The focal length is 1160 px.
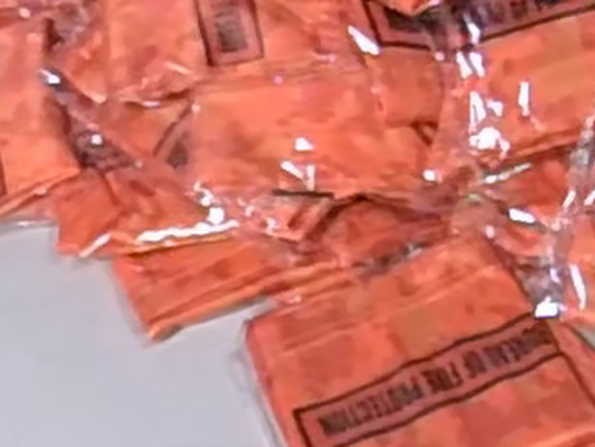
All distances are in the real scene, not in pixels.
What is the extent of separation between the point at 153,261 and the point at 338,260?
3.49 inches

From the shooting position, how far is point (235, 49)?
548 millimetres

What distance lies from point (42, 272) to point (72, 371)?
0.06 meters

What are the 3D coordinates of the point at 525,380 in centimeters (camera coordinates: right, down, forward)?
(9.8, 6.8, 49.3)

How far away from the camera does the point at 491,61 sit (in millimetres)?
518

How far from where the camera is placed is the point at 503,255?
21.49 inches

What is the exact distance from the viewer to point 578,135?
0.51 m

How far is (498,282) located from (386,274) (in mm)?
54

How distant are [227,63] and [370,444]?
0.19 m

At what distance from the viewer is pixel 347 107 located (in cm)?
53.4

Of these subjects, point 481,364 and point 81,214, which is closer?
point 481,364

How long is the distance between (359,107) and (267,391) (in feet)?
0.45

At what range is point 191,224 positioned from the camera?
555mm

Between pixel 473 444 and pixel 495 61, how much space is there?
6.71 inches

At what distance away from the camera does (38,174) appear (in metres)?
0.58

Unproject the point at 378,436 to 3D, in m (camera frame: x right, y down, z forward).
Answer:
(0.035, 0.090, 0.488)

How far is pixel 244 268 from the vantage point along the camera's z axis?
547mm

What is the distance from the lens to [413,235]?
556mm

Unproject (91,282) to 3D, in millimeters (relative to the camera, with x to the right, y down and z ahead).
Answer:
(-98, 28, 563)
